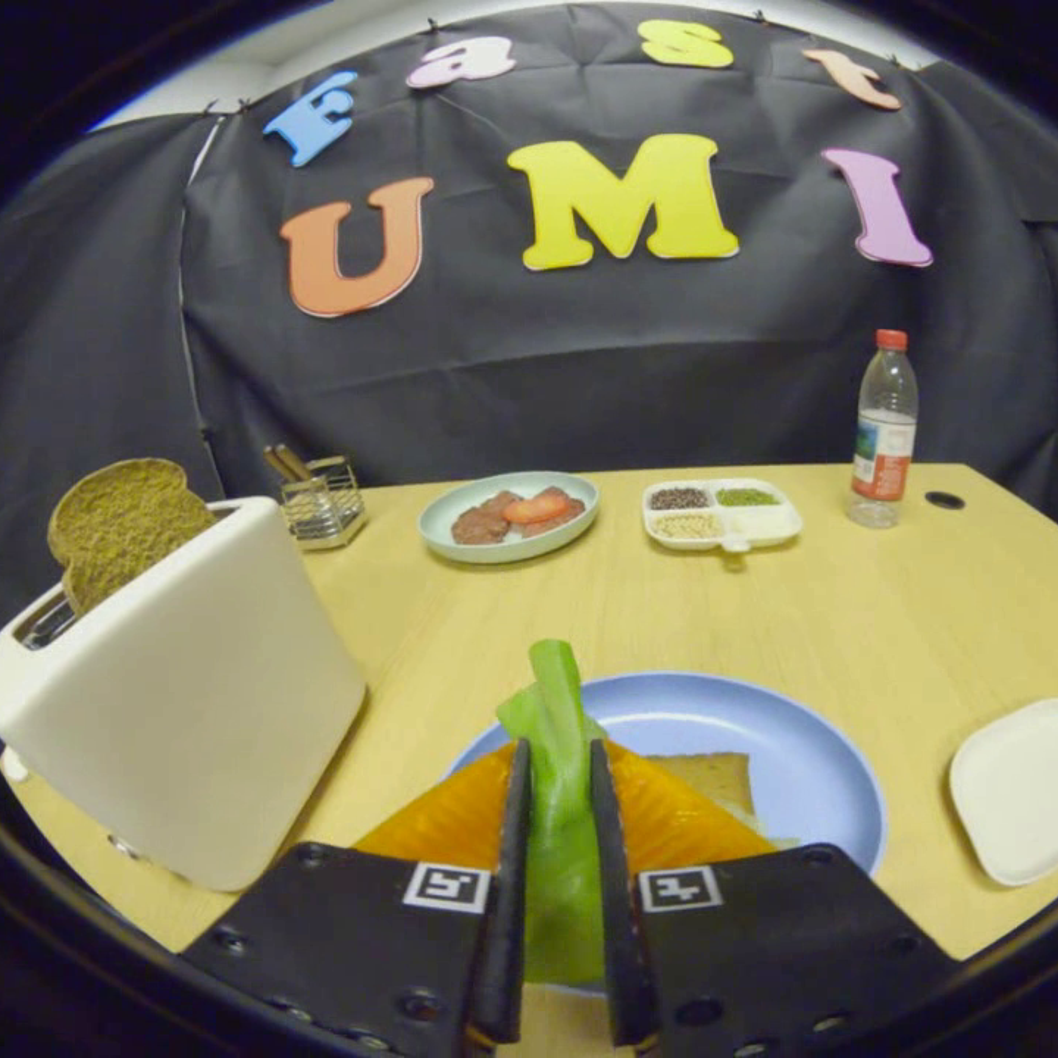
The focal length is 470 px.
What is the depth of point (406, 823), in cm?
8.3
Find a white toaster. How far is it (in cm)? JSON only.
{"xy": [219, 703], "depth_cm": 15.0}
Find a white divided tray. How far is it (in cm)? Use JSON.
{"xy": [748, 526], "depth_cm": 45.0}
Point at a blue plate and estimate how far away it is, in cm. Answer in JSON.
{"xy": [663, 710], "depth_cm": 24.6}
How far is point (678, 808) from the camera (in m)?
0.096
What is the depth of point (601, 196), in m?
0.580
